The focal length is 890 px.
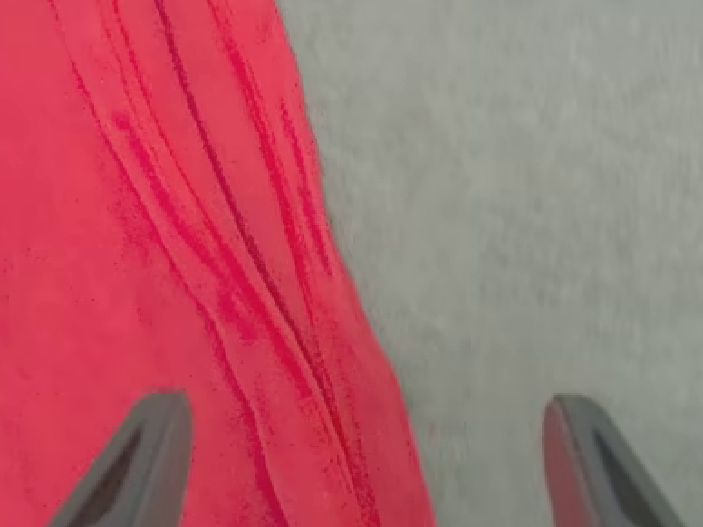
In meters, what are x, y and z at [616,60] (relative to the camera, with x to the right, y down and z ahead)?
(0.067, -0.050, 0.223)

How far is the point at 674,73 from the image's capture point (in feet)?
0.73

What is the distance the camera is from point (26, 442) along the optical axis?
172mm

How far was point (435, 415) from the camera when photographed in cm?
19.9

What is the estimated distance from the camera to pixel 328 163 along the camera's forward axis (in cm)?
21.7

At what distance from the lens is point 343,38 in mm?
227

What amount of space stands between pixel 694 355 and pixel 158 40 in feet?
0.47

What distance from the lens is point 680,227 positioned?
0.21m

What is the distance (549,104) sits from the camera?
0.723 feet

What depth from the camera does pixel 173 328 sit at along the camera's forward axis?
18.9cm

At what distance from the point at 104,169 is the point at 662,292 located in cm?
13.0

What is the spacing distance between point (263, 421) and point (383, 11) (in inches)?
4.35

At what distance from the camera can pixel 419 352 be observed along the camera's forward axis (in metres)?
0.20

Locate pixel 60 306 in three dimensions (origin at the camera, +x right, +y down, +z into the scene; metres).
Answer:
(-0.060, 0.009, 0.188)

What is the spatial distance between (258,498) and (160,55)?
10.5cm

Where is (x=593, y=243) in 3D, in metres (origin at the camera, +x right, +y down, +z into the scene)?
(0.057, -0.004, 0.210)

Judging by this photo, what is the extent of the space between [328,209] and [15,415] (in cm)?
8.3

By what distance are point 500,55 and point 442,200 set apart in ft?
0.14
